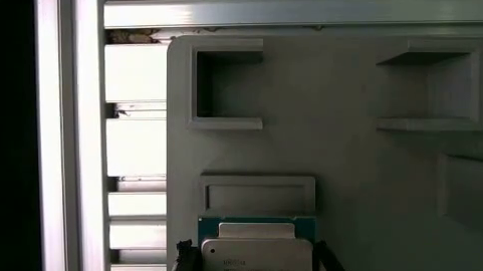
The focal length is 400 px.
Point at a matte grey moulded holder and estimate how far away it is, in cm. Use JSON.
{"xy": [437, 75], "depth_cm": 18.9}
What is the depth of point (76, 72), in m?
0.214
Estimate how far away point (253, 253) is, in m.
0.150
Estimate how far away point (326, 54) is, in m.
0.203
